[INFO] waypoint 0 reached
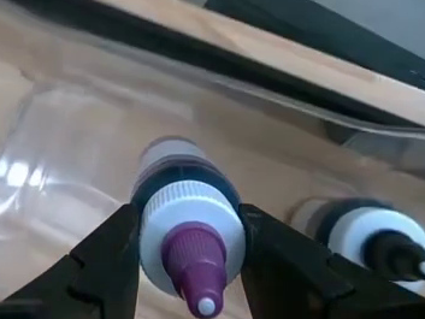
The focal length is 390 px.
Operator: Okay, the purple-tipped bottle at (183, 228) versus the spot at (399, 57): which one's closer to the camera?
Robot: the purple-tipped bottle at (183, 228)
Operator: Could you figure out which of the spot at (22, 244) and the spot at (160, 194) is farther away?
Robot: the spot at (22, 244)
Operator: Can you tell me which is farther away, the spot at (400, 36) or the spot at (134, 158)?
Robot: the spot at (400, 36)
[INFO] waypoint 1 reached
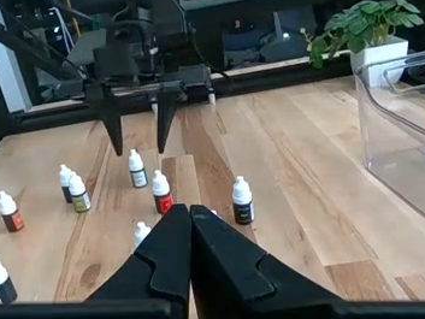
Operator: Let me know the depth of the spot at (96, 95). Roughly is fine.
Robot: 45 centimetres
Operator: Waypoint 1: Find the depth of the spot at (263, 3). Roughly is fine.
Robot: 109 centimetres
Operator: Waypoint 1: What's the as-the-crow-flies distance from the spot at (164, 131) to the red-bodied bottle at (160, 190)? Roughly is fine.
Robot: 8 centimetres
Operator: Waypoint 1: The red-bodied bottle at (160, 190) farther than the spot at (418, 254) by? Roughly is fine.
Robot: 8 centimetres
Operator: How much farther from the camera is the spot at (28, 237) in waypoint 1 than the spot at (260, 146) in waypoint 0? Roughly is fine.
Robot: 18 centimetres
